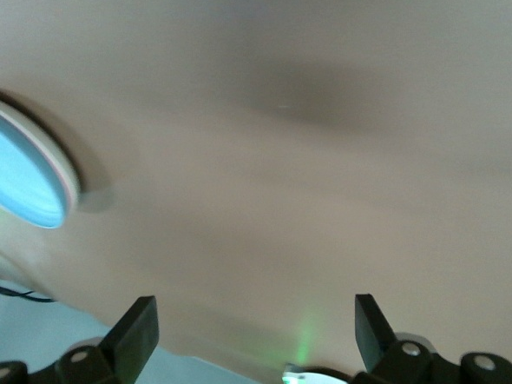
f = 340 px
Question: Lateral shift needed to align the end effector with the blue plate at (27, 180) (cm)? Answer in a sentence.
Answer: Measured sideways from the fingers, the position of the blue plate at (27, 180) is 32.0 cm left.

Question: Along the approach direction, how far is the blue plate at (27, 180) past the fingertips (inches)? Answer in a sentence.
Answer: Ignoring sideways offset, the blue plate at (27, 180) is ahead of the fingertips along the gripper's pointing direction by 11.2 in.

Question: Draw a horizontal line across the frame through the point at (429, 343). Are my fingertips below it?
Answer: No.

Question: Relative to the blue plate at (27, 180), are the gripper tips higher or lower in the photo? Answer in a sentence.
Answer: In the photo, the gripper tips appear lower than the blue plate at (27, 180).

